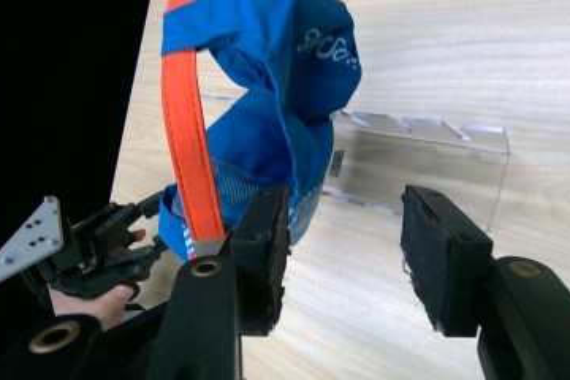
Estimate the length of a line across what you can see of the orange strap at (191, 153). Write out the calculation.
Physical size: about 1.6 cm
Endpoints: (171, 157), (208, 151)
Size in the image = sqrt((208 - 171)^2 + (157 - 151)^2) = 37 px
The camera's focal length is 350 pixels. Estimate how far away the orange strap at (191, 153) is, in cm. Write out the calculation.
Depth = focal length * physical size / size in the image = 350 * 1.6 / 37 = 15.1 cm
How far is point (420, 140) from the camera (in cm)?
28.7
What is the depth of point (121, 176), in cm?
53.8
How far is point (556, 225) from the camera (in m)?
0.237
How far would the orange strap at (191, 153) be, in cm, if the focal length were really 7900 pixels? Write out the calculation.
Depth = focal length * physical size / size in the image = 7900 * 1.6 / 37 = 341.6 cm
